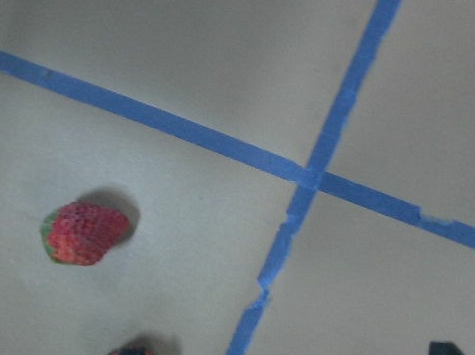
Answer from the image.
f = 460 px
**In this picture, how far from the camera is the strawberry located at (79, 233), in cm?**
21.2 cm or so.

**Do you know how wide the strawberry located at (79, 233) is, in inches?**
Around 1.4 in across.

